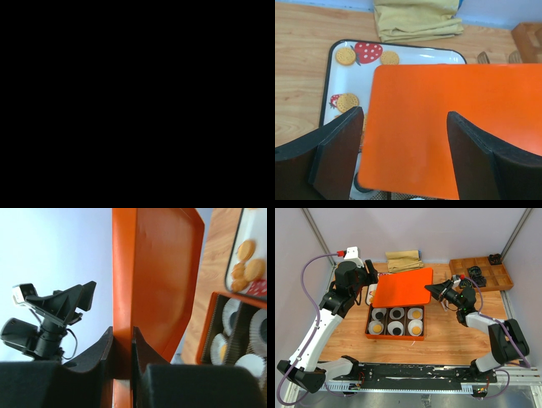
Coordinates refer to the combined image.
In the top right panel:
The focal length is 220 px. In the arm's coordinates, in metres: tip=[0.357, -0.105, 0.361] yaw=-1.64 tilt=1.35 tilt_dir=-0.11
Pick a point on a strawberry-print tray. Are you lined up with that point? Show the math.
Strawberry-print tray: at (337, 78)
Where the gripper would land if it went straight down: (379, 156)
Error right in the image ~ -0.097 m
Error up in the image ~ 0.199 m
Image right, in the arm's axes = (cos(yaw), sin(yaw)) = (cos(-1.64), sin(-1.64)) = (-0.069, -0.998)
Image up, in the arm's axes = (-sin(yaw), cos(yaw)) = (0.998, -0.069)
Move = error right * image right + error up * image up = -0.097 * (-0.069, -0.998) + 0.199 * (0.998, -0.069) = (0.205, 0.083) m
New position = tip + move = (0.357, -0.105) + (0.205, 0.083) = (0.562, -0.022) m
Distance to move = sqrt(0.205**2 + 0.083**2) = 0.221 m
Lined up (within 0.02 m)? 0.221 >= 0.02, so no
